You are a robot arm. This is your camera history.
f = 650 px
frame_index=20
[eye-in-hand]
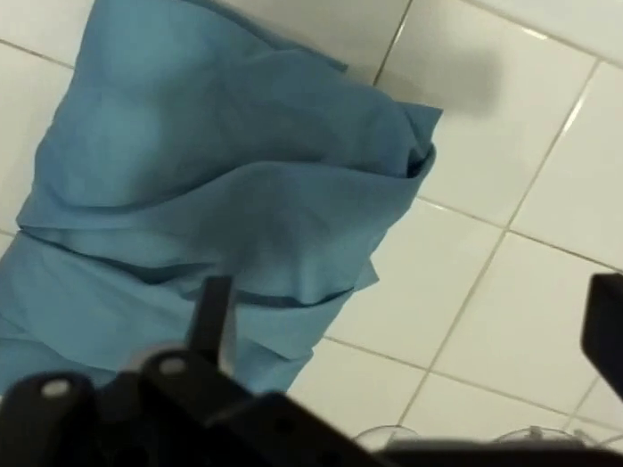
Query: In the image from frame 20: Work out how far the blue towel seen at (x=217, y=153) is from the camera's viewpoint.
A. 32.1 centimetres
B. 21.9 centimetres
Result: A
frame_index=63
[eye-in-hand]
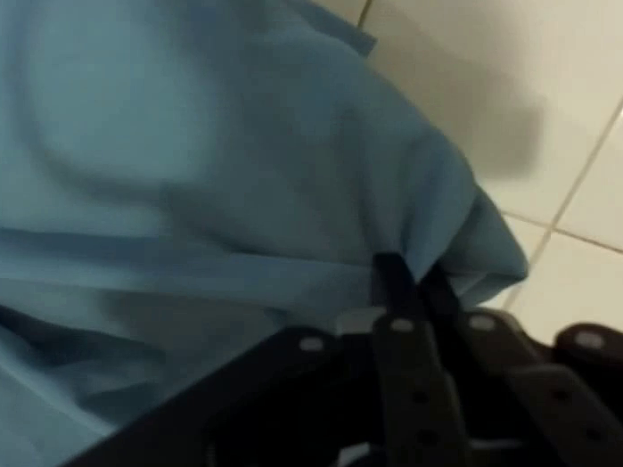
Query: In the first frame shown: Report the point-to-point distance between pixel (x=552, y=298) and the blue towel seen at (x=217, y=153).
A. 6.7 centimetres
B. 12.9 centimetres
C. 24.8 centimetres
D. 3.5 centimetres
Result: C
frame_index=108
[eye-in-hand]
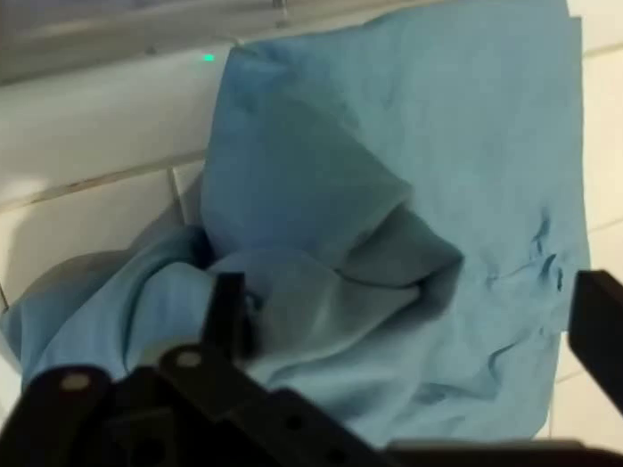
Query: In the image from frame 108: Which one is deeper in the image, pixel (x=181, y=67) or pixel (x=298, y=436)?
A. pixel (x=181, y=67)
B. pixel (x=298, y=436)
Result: A
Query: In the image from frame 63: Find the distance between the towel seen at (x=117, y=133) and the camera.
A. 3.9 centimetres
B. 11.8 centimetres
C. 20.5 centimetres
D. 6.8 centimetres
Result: C
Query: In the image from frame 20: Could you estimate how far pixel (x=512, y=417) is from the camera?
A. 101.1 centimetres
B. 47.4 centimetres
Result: B
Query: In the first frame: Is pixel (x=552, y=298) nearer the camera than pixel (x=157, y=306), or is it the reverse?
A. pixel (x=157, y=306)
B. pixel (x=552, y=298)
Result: A
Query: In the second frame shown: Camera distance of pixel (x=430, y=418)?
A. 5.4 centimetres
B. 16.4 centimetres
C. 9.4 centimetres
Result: C
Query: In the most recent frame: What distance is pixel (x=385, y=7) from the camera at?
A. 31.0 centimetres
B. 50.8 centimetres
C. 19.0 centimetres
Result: A
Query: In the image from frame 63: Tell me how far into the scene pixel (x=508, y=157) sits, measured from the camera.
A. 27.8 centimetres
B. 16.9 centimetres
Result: A
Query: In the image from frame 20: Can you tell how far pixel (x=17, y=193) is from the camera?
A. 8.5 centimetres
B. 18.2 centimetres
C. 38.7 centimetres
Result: C
